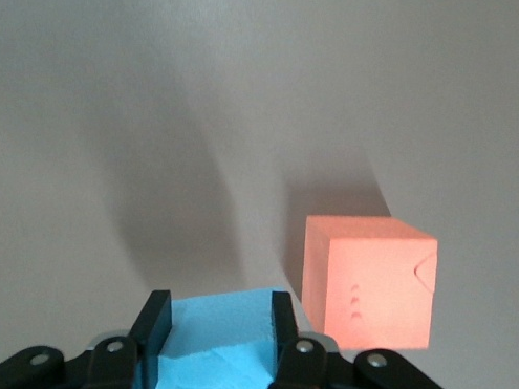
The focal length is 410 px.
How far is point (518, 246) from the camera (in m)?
0.28
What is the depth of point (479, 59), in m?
0.27
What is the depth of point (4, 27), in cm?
24.9
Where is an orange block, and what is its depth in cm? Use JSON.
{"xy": [369, 267], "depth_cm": 21.7}
